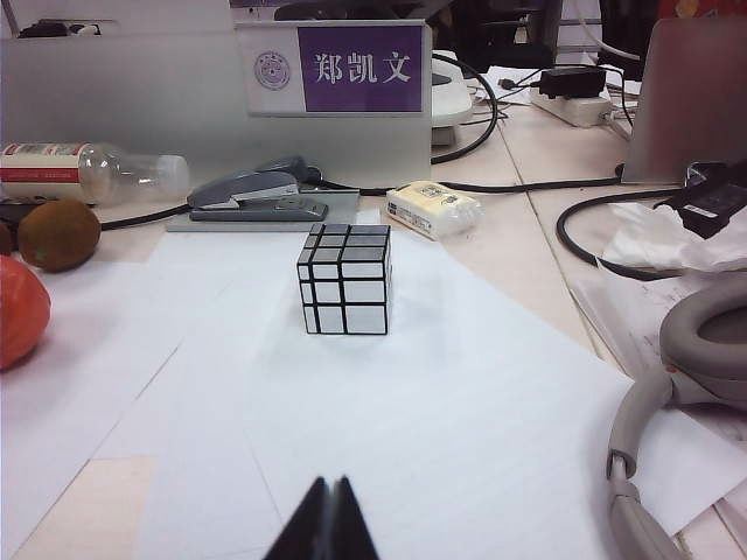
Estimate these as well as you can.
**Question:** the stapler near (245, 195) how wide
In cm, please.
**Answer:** Around 4.7cm

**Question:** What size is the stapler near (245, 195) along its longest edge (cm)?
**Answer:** Around 11.0cm

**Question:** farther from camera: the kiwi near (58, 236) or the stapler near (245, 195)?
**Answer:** The stapler

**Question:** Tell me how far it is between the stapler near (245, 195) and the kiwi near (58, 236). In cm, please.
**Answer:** Around 16.0cm

